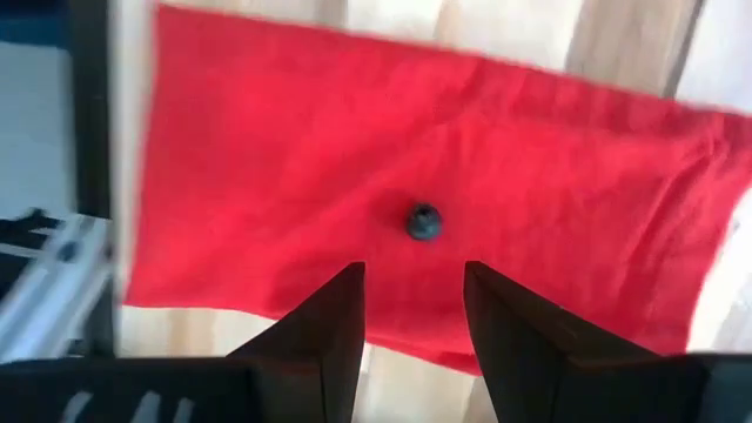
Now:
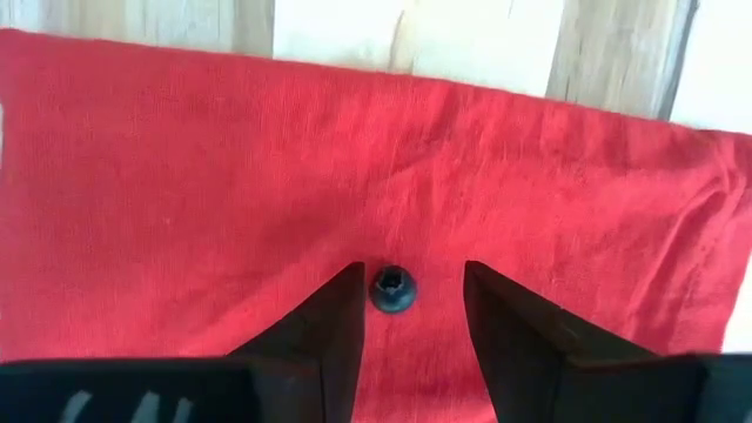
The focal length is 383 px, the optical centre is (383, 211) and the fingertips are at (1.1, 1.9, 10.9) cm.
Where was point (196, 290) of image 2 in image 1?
[273, 209]
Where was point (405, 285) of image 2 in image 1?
[434, 219]
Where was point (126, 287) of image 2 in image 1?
[222, 202]
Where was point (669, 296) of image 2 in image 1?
[658, 246]
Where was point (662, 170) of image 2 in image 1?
[656, 138]
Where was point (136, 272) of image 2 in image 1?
[231, 191]
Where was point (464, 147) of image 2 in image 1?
[490, 110]
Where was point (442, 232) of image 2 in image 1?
[468, 177]
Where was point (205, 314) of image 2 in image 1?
[277, 228]
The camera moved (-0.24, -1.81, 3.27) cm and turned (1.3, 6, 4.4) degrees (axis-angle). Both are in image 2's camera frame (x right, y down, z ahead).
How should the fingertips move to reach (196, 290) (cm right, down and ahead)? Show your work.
In image 1: (273, 209)
Lens distortion: small
With the camera's turn undone = (273, 209) rotated by (-1.3, -6, -4.4) degrees = (229, 228)
Parallax in y = 228 - 290 = -62 px
Pixels from centre = 228 - 211 = 17 px
Depth = (focal length · move down - pixels from centre · move ahead) / parallax = (383 · (-1.81) - 17 · 3.27) / (-62) = (-693.23 - 55.59) / (-62) = -748.82 / (-62) = 12.1 cm
Right of the camera = (x - centre x) · depth / focal length = (196 - 383) · 12.1 / 383 = -5.9 cm
Down from the camera = (y - centre y) · depth / focal length = (290 - 211) · 12.1 / 383 = 2.5 cm
Offset = (right, down, depth) - fingertips = (-5.9, 2.5, 12.1) - (1.1, 1.9, 10.9) = (-7.0, 0.6, 1.2) cm
Between the fingers? no
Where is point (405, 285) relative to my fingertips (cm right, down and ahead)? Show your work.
In image 1: (434, 219)
Lens distortion: small
With the camera's turn undone = (434, 219) rotated by (-1.3, -6, -4.4) degrees = (394, 225)
Parallax in y = 225 - 285 = -60 px
Pixels from centre = 225 - 211 = 14 px
Depth = (focal length · move down - pixels from centre · move ahead) / parallax = (383 · (-1.81) - 14 · 3.27) / (-60) = (-693.23 - 45.78) / (-60) = -739.01 / (-60) = 12.3 cm
Right of the camera = (x - centre x) · depth / focal length = (405 - 383) · 12.3 / 383 = 0.7 cm
Down from the camera = (y - centre y) · depth / focal length = (285 - 211) · 12.3 / 383 = 2.4 cm
Offset = (right, down, depth) - fingertips = (0.7, 2.4, 12.3) - (1.1, 1.9, 10.9) = (-0.4, 0.5, 1.4) cm
Between the fingers? maybe
